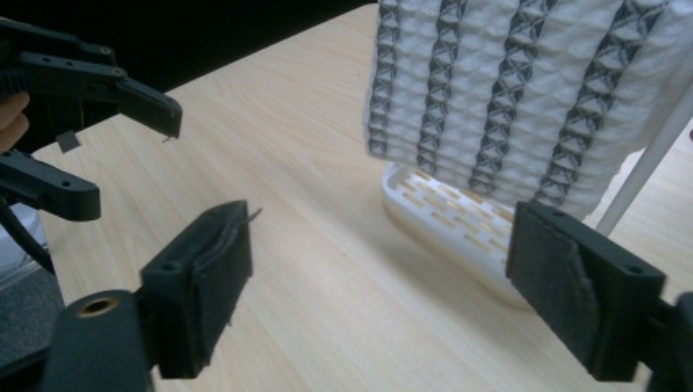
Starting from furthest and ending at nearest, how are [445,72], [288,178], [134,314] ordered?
[288,178] > [445,72] > [134,314]

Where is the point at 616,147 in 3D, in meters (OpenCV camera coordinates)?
(0.116, -0.021, 0.151)

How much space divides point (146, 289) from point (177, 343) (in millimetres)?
12

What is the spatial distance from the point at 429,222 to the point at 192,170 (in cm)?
25.7

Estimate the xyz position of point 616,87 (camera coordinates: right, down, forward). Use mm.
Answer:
(105, -42, 137)

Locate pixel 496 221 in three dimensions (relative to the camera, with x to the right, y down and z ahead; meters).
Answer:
(0.116, 0.020, 0.275)

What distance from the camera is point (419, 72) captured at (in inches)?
7.62

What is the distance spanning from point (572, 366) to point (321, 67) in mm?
443

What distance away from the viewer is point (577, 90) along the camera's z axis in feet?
0.49

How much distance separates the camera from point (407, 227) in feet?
0.96

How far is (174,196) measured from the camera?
13.91 inches

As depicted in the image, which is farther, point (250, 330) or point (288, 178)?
point (288, 178)

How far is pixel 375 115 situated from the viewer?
0.22m

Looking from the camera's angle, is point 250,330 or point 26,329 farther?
point 26,329

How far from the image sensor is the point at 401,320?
0.791 feet

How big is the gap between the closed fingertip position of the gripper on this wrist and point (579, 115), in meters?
0.11

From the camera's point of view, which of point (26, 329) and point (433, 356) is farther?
point (26, 329)

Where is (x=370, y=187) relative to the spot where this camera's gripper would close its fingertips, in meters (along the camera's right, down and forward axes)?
(0.014, -0.015, 0.219)

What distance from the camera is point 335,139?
387 millimetres

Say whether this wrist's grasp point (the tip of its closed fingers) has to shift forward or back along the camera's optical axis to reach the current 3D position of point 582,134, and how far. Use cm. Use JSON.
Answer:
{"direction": "forward", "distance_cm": 4.4}

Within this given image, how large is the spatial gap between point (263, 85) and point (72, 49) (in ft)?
0.94

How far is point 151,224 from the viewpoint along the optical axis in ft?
1.08

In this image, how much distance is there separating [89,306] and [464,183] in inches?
7.71

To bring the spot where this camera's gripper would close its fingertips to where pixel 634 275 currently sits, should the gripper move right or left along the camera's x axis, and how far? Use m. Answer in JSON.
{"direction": "right", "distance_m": 0.042}

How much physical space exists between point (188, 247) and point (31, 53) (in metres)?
0.21

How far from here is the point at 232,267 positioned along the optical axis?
8.0 cm

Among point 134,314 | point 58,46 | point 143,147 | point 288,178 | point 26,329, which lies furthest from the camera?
point 26,329
